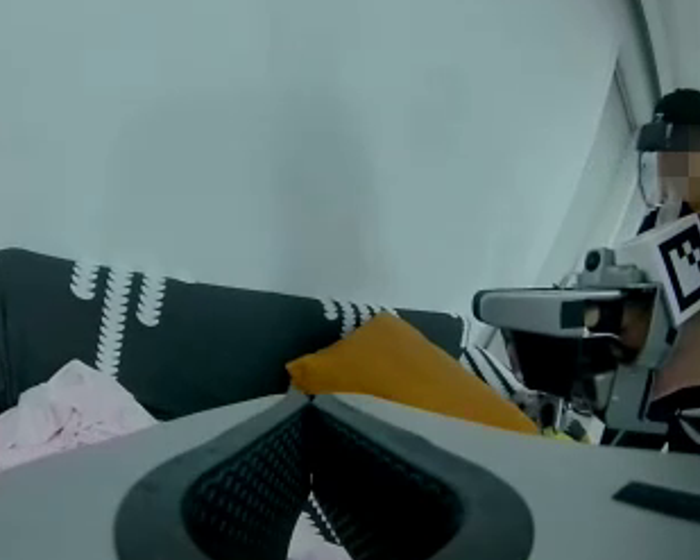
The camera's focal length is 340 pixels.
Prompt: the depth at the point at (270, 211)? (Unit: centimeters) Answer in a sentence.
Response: The camera sees the point at (270, 211) at a depth of 71.2 cm.

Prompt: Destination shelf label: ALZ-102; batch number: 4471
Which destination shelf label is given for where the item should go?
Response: ALZ-102

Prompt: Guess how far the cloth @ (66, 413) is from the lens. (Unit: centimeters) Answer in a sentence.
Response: The cloth @ (66, 413) lies at roughly 42.8 cm from the camera.

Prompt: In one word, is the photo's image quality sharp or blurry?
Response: Blurry

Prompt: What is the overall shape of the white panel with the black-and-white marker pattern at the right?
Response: Roughly square

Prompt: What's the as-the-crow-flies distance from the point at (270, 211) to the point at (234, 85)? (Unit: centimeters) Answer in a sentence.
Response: The distance separating the point at (270, 211) and the point at (234, 85) is roughly 27.5 cm.

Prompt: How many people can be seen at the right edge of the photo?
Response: One person

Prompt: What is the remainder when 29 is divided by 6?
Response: The remainder is 5.

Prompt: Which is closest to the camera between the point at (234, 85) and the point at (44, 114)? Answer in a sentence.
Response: Between the point at (234, 85) and the point at (44, 114), the one that comes first in depth is the point at (44, 114).

